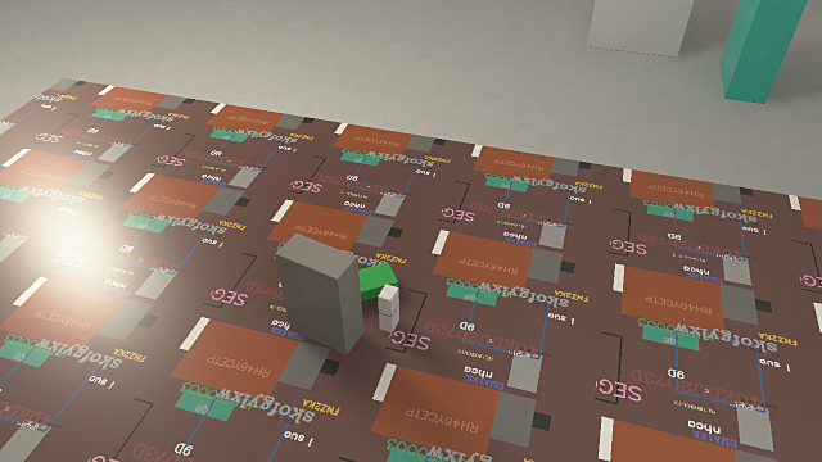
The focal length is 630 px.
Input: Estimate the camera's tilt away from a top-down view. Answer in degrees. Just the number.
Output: 48
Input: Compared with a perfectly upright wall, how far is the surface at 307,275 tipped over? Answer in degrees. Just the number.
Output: 1
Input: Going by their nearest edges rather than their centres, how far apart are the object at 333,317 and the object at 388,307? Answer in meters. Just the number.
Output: 0.02
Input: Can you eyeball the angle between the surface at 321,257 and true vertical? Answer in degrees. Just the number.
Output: 90
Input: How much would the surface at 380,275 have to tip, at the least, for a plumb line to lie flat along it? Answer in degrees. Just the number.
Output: 90
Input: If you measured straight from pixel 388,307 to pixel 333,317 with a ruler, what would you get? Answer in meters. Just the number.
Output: 0.07
